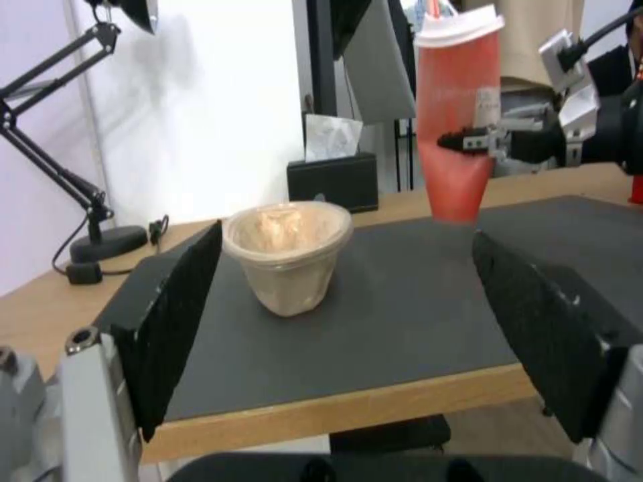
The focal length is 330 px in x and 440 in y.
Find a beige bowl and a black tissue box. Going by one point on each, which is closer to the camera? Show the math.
Beige bowl: pixel (280, 270), depth ≈ 30.0 cm
Black tissue box: pixel (345, 181), depth ≈ 71.8 cm
Depths: 30.0 < 71.8
Answer: beige bowl
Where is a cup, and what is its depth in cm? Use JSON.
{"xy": [459, 67], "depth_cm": 40.2}
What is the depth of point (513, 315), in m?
0.101
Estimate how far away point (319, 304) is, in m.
0.375
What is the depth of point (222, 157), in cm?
86.6
